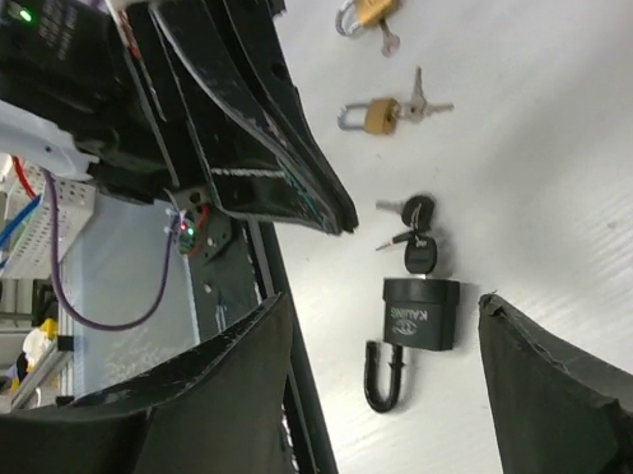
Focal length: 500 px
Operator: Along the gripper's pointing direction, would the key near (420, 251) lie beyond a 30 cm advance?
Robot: No
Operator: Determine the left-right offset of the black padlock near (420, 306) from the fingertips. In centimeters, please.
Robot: Right by 2 cm
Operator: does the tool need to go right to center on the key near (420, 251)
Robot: Yes
